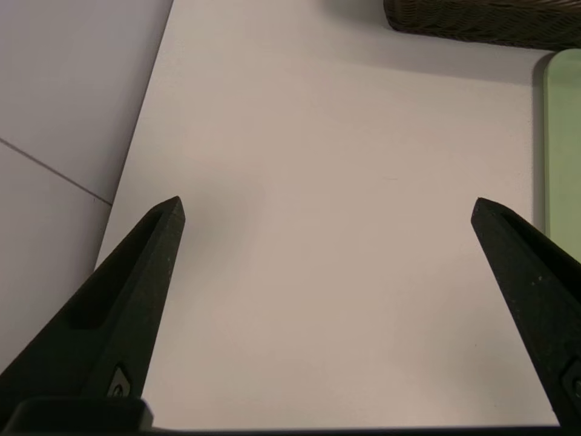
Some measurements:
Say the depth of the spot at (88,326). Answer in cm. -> It's roughly 7.5 cm from the lens.
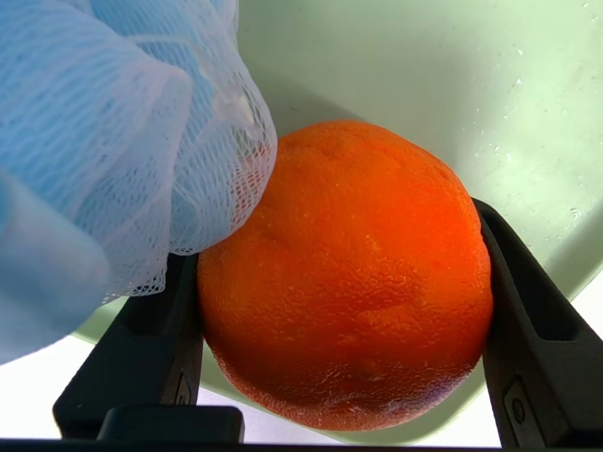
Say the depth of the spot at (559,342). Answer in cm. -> It's roughly 7.6 cm from the lens.
